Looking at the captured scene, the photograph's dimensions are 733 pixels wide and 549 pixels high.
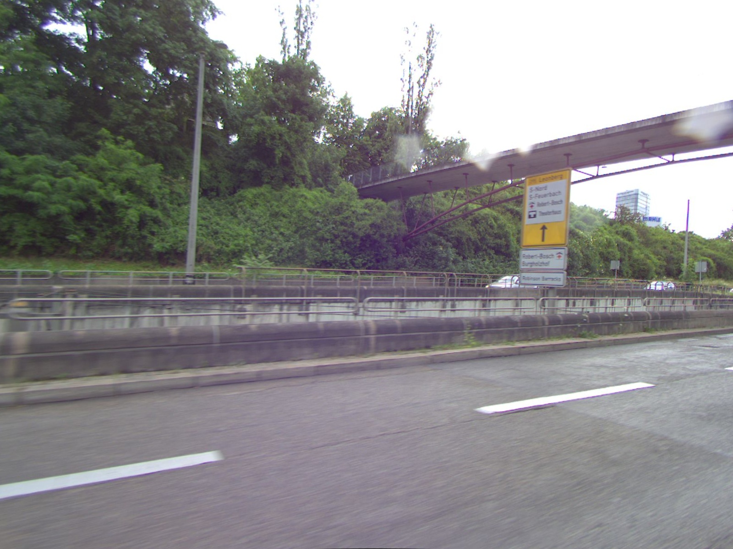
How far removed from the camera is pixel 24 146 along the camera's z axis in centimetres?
2262

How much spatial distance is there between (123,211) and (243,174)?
434 inches

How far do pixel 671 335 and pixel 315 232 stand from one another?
2032cm

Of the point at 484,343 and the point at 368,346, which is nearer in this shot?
the point at 368,346

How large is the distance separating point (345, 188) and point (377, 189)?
21.5 ft

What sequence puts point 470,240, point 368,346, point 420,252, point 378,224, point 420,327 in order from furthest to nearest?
point 470,240 → point 420,252 → point 378,224 → point 420,327 → point 368,346

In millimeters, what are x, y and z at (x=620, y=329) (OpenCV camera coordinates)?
(7491, 1547, 13082)

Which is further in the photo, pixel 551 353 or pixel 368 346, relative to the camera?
pixel 551 353

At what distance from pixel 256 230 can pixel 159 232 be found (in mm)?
5637

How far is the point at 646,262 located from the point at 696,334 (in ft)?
148

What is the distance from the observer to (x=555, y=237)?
11869mm

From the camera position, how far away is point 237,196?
101 ft

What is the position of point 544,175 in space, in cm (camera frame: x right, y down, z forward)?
(491, -263, 1232)

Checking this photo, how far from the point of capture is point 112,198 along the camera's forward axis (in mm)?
23219

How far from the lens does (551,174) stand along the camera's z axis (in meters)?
12.1

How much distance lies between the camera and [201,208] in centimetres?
2758

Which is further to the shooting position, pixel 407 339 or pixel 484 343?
pixel 484 343

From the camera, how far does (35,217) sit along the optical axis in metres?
21.6

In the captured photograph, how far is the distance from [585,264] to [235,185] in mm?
34834

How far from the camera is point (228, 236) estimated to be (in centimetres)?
2646

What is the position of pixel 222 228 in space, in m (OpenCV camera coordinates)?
(-8.43, -2.60, 26.71)

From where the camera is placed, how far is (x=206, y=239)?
84.3 feet

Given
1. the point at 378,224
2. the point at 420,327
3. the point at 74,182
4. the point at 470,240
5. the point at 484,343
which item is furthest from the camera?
the point at 470,240
